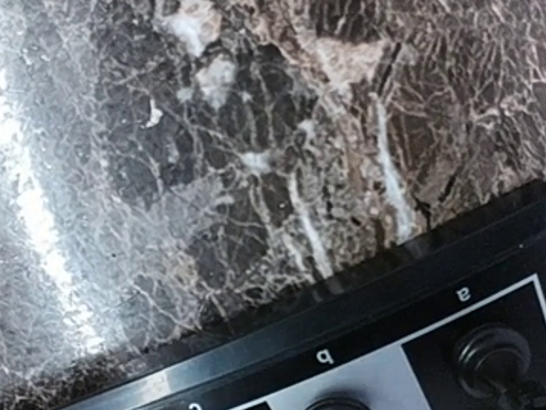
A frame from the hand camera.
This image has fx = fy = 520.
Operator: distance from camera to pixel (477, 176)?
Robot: 113 mm.
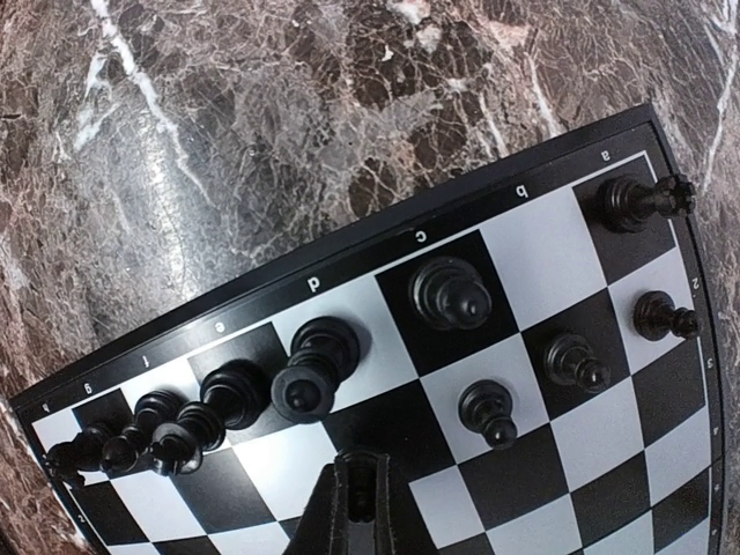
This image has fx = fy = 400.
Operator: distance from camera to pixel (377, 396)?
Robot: 110 mm.
